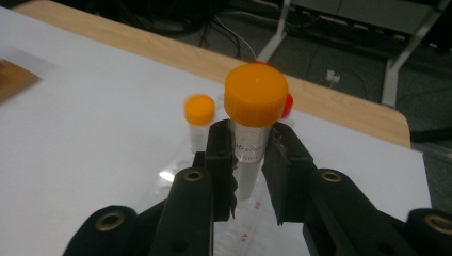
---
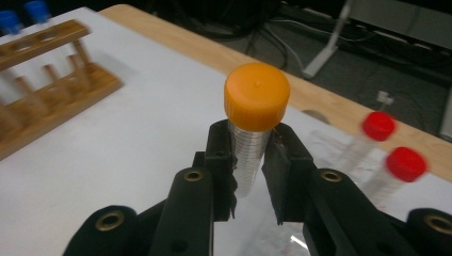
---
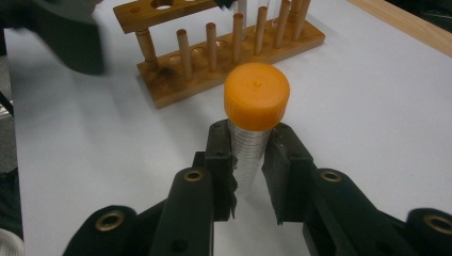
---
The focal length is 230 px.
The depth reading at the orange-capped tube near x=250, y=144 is 3 inches.
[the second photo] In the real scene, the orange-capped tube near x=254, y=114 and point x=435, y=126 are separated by 61 inches, point to point.
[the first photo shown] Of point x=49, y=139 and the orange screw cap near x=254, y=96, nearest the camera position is the orange screw cap near x=254, y=96.
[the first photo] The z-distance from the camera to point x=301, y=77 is 54 inches.
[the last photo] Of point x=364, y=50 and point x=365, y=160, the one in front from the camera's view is point x=365, y=160.
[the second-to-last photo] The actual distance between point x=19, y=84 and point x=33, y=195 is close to 5 inches.
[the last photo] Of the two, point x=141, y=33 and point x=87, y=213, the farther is point x=141, y=33.
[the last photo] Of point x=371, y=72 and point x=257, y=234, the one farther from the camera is point x=371, y=72.
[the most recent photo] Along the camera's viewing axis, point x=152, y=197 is 8 inches out.
